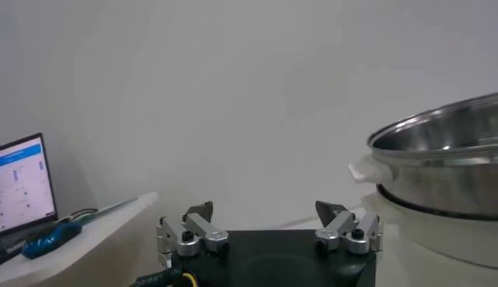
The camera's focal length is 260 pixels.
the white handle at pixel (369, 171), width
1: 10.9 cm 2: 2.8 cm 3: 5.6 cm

3: 5.6 cm

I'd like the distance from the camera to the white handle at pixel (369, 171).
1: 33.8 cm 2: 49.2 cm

1: 33.8 cm

